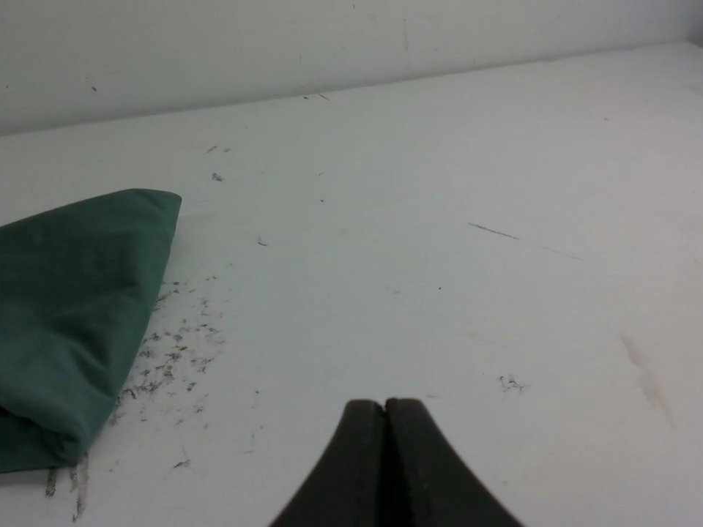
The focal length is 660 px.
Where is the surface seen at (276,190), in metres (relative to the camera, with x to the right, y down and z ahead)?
(-0.062, -0.060, 0.550)

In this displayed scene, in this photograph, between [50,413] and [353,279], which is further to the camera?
[353,279]

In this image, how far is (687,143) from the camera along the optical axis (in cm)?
55.2

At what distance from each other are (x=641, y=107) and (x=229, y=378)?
48.5cm

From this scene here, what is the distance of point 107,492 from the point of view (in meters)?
0.30

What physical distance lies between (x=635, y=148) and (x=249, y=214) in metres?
0.33

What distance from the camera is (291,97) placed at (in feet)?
2.49

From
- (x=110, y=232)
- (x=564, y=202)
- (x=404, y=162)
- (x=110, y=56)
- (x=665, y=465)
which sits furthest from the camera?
(x=110, y=56)

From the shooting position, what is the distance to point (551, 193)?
1.637 ft

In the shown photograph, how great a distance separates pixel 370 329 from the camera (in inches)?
14.85

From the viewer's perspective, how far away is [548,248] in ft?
1.42

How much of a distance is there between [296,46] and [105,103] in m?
0.22

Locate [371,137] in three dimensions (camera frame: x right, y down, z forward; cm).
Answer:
(1.9, -12.0, 63.1)

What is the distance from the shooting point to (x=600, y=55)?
0.78 metres

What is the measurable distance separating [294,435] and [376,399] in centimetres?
4.4

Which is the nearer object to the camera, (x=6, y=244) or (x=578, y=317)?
(x=578, y=317)

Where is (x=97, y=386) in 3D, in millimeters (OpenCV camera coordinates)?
(-128, 62, 337)

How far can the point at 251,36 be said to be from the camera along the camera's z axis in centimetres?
73.0

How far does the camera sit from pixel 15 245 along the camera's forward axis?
43.0 centimetres

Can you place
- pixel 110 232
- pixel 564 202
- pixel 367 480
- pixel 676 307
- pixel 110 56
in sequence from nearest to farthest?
pixel 367 480 → pixel 676 307 → pixel 110 232 → pixel 564 202 → pixel 110 56

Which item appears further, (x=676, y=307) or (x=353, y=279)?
(x=353, y=279)

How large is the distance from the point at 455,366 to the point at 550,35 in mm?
564

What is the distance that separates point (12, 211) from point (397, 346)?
1.250ft
